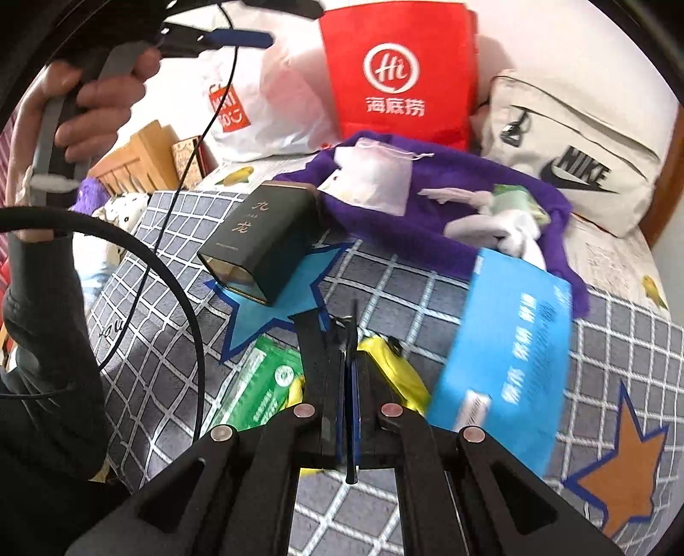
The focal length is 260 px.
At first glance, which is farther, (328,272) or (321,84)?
(321,84)

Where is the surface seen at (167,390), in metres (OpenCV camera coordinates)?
(-0.177, 0.097, 0.201)

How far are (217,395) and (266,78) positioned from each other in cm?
43.8

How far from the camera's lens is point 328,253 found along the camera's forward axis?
28.0 cm

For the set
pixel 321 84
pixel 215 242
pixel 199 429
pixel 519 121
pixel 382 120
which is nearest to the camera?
pixel 199 429

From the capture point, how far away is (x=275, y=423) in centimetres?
7.0

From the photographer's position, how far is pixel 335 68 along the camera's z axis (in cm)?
31.6

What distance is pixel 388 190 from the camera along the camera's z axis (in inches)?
11.96

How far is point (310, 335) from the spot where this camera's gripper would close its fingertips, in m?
0.101

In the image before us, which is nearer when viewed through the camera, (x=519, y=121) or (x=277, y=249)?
(x=277, y=249)

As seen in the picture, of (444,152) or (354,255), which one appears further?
(444,152)

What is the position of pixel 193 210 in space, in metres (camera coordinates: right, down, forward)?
(-0.259, -0.135, 0.372)

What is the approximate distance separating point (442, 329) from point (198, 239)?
1.106 ft

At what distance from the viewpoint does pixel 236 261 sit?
0.208 m

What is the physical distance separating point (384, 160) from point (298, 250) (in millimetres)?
167

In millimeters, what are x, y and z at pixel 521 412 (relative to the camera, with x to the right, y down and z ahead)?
(98, 68, 113)

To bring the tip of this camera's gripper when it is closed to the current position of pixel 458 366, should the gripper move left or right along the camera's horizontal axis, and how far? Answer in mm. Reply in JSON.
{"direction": "right", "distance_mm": 64}

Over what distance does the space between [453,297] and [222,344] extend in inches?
8.79

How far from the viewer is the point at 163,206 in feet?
1.322

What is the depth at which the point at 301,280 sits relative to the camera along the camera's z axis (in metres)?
0.264

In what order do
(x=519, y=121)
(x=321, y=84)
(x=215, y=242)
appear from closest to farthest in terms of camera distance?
(x=215, y=242)
(x=519, y=121)
(x=321, y=84)

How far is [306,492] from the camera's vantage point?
14.9 centimetres

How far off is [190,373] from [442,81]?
470mm

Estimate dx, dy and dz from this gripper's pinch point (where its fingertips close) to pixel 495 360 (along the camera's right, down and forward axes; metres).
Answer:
(0.087, 0.005, 0.006)

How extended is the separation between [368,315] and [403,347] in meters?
0.042

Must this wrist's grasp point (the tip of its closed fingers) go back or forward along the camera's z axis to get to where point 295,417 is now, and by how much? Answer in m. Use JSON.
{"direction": "back", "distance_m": 0.055}

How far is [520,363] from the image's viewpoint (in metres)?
0.129
